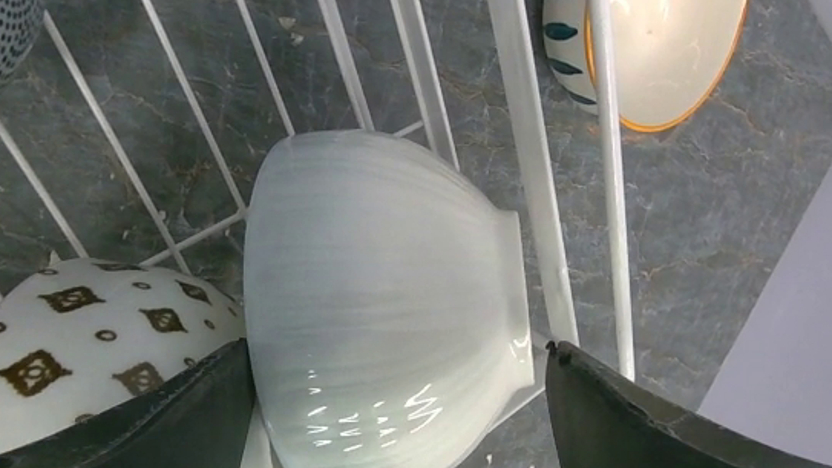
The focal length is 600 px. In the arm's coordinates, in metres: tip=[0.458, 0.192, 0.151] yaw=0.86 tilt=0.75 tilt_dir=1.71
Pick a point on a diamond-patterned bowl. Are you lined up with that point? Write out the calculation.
Diamond-patterned bowl: at (86, 346)
Where the gripper would land if it went straight down: (398, 361)
Offset right in the image: about -0.067 m
Offset up in the image: about 0.009 m
Image right, in the arm's axes = (cos(yaw), sin(yaw)) = (cos(0.86), sin(0.86)) = (0.652, 0.758)
Image up, in the arm's axes = (-sin(yaw), cos(yaw)) = (-0.758, 0.652)
Move = offset right * image right + offset up * image up = -0.067 * (0.652, 0.758) + 0.009 * (-0.758, 0.652) = (-0.051, -0.045) m
New position = tip + move = (0.458, 0.192) + (-0.051, -0.045) = (0.407, 0.147) m
Length of the move = sqrt((-0.051)^2 + (-0.045)^2) = 0.068 m
Lined up (within 0.02 m)? 0.068 >= 0.02, so no
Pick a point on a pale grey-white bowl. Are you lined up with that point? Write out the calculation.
Pale grey-white bowl: at (377, 315)
Where the gripper would land if it went straight down: (398, 361)
Offset right in the image: about -0.006 m
Offset up in the image: about 0.013 m
Image right, in the arm's axes = (cos(yaw), sin(yaw)) = (cos(0.86), sin(0.86)) = (0.652, 0.758)
Image up, in the arm's axes = (-sin(yaw), cos(yaw)) = (-0.758, 0.652)
Move = offset right * image right + offset up * image up = -0.006 * (0.652, 0.758) + 0.013 * (-0.758, 0.652) = (-0.014, 0.004) m
New position = tip + move = (0.458, 0.192) + (-0.014, 0.004) = (0.444, 0.196) m
Length of the move = sqrt((-0.014)^2 + 0.004^2) = 0.015 m
Lined up (within 0.02 m)? 0.015 < 0.02, so yes
